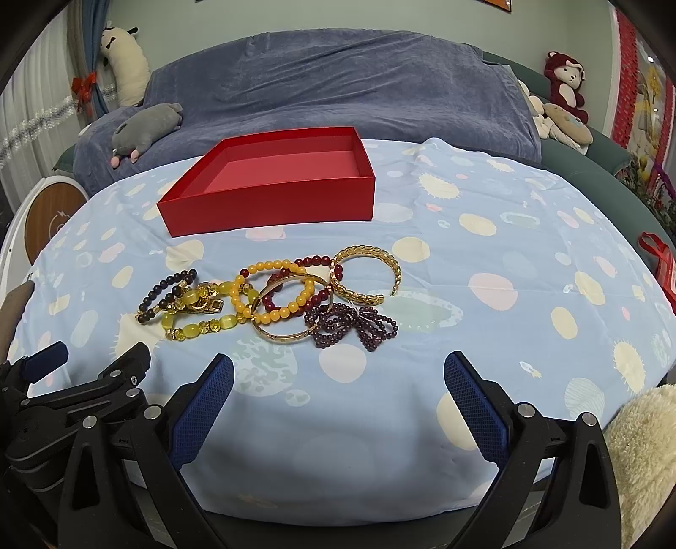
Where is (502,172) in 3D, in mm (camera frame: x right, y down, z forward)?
(308, -211, 394)

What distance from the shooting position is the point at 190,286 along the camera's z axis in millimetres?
211

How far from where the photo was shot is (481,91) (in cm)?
93.6

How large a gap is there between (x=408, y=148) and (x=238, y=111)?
107.5cm

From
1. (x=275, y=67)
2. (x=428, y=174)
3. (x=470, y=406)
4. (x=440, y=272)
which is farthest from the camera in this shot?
(x=275, y=67)

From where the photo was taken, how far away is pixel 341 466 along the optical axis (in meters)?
0.116

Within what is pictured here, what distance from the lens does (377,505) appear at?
99mm

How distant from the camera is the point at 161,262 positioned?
0.237 meters

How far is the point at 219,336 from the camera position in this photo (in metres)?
0.175

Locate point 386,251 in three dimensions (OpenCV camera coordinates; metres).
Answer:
(0.041, -0.028, 0.227)

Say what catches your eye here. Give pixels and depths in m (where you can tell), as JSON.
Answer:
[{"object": "dark bead bracelet", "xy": [162, 297]}, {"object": "gold cuff", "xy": [363, 275], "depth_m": 0.215}, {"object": "gold bangle", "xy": [287, 312]}, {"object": "light blue spotted cloth", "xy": [507, 253], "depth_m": 0.233}, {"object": "empty red box", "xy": [270, 202], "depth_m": 0.247}, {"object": "yellow-green bead bracelet", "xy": [194, 330]}]

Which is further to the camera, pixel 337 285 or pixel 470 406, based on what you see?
pixel 337 285

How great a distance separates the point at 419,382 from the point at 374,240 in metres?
0.141

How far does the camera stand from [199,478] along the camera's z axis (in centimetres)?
10.4

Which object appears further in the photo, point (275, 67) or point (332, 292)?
point (275, 67)

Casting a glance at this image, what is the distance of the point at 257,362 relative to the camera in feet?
0.528

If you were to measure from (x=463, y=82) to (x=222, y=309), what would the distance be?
1537mm

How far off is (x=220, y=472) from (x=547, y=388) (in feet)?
0.722
